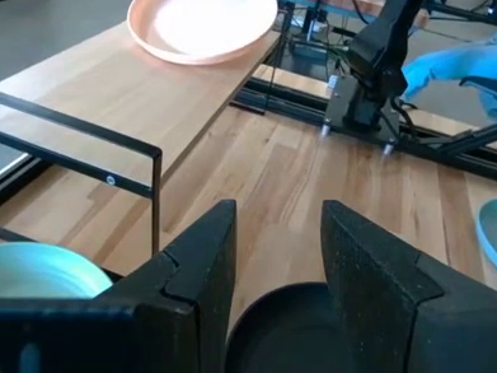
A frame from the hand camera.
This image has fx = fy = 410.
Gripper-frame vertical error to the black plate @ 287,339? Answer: 23.6 cm down
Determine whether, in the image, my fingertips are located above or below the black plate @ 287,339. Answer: Above
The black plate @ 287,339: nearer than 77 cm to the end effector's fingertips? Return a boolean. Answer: True
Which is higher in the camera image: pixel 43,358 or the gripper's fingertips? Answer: The gripper's fingertips
